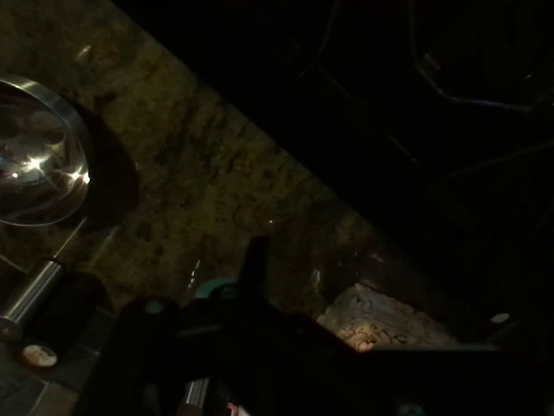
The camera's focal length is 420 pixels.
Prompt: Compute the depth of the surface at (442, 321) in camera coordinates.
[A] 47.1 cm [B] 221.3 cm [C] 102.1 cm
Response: A

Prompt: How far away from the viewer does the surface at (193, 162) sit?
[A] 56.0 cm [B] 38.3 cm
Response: B

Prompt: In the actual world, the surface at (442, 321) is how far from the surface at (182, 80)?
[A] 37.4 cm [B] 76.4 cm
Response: A

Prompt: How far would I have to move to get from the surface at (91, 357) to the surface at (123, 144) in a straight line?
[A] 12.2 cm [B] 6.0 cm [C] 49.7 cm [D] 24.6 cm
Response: D

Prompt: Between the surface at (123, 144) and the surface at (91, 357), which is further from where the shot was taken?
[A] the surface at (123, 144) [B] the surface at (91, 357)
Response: B

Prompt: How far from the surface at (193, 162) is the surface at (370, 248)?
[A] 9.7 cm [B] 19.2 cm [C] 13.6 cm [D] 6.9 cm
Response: B

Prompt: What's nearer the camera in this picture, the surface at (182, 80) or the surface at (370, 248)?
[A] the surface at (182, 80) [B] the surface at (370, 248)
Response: A

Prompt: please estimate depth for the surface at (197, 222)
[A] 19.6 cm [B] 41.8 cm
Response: B

